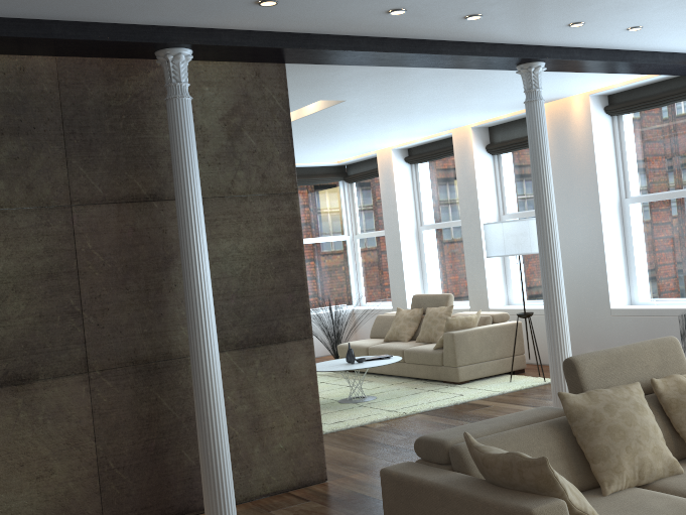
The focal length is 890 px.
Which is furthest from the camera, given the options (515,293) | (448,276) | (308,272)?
(308,272)

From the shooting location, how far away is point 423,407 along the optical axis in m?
8.51

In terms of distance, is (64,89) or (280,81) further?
(280,81)

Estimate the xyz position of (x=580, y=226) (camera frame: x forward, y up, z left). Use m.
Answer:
(9.85, 0.35, -2.64)

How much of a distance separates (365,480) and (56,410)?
6.87 feet

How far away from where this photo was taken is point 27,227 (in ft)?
17.3

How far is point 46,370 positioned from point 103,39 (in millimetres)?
1938

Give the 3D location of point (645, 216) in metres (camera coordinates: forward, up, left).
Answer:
(9.48, 0.44, -3.24)

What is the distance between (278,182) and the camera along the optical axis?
6.11 metres

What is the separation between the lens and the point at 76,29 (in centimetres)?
504

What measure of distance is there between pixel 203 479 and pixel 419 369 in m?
5.04

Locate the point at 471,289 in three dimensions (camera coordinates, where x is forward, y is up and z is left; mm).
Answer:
(11613, -420, -1685)

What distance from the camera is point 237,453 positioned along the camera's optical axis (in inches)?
231

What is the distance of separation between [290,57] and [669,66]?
362 cm

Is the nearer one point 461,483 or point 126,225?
point 461,483

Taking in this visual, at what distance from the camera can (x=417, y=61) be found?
6.50 meters

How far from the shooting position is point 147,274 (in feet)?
18.4

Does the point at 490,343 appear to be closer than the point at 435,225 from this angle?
Yes

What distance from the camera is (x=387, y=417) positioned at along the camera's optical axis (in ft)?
26.9

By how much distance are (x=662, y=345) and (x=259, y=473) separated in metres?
2.76

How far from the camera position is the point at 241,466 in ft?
19.3

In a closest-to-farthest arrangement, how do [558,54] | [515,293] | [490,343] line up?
[558,54] < [490,343] < [515,293]

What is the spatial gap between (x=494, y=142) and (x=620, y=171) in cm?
209
